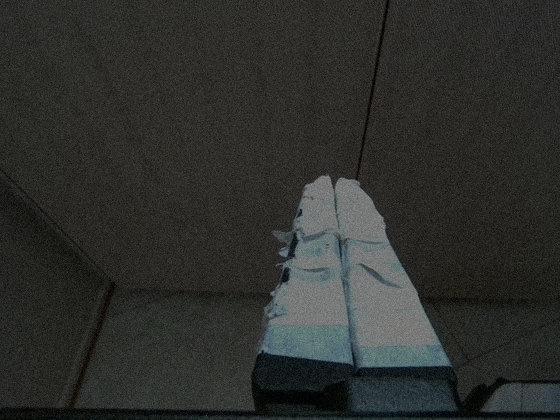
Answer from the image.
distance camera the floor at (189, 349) 705 mm.
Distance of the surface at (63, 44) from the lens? 313 mm.
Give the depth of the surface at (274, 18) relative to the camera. 282 mm.
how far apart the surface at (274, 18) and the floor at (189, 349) 605 mm.
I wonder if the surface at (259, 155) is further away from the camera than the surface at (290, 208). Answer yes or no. No.
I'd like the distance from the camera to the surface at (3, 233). 517 mm.
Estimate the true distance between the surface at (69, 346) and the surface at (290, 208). 471 mm.
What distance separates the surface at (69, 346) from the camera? 656 mm.
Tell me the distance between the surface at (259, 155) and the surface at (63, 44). 194 mm.
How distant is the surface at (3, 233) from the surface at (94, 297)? 252 mm.
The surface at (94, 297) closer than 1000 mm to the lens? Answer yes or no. Yes.
